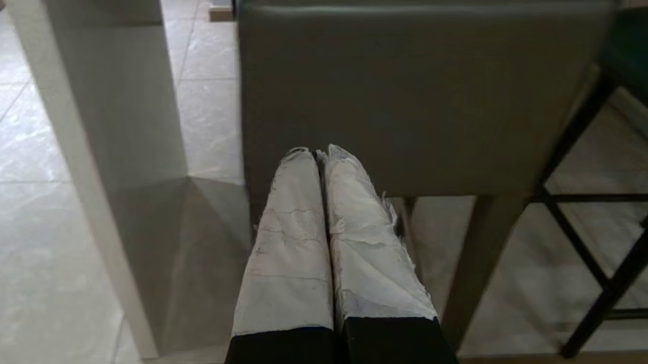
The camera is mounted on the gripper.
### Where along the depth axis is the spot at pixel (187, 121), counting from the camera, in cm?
about 167.9 centimetres

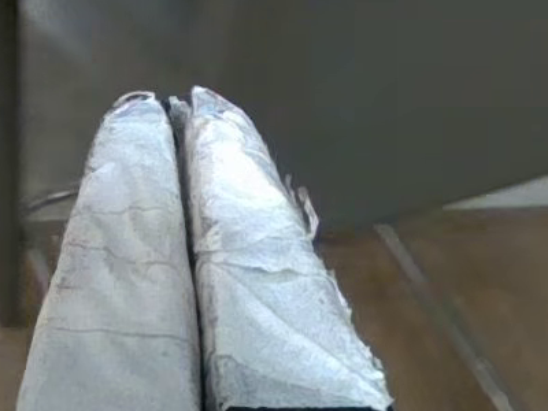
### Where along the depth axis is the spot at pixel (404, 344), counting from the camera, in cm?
about 102.3 centimetres

